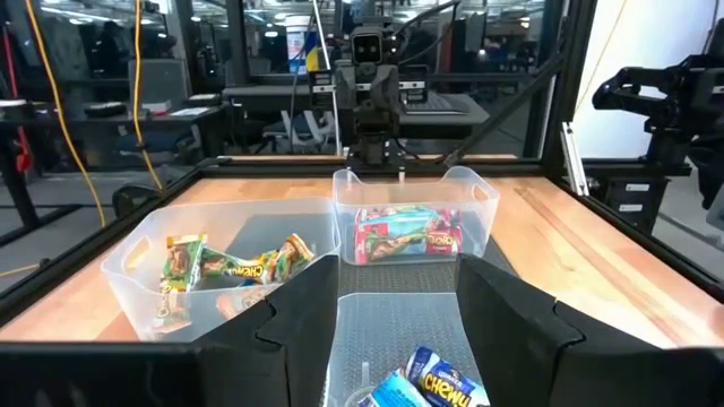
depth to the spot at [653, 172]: 0.74 meters
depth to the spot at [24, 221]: 2.27 meters
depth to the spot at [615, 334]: 0.06 meters
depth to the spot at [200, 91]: 3.06 meters
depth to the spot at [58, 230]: 2.27 meters
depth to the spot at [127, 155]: 3.03 meters
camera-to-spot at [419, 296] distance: 0.38 meters
